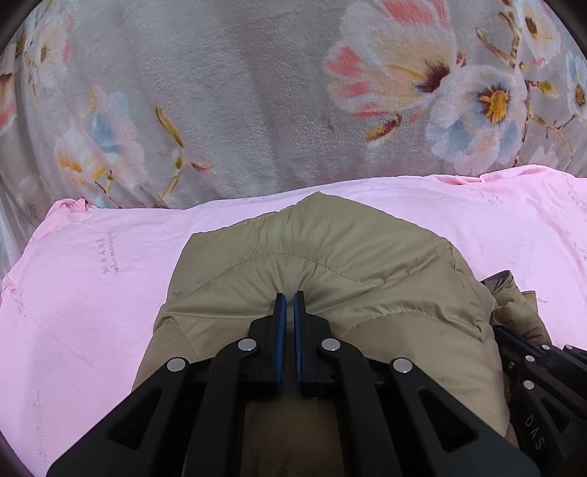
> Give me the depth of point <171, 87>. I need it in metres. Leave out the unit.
0.202
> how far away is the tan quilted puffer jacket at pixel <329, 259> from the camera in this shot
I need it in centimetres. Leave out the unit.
12.5
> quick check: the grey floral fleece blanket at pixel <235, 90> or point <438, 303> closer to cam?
point <438, 303>
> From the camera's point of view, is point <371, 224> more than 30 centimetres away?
no
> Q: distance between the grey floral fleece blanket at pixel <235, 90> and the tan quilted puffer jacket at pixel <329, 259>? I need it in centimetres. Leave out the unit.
21.8
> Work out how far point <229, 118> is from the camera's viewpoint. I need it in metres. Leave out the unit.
0.242
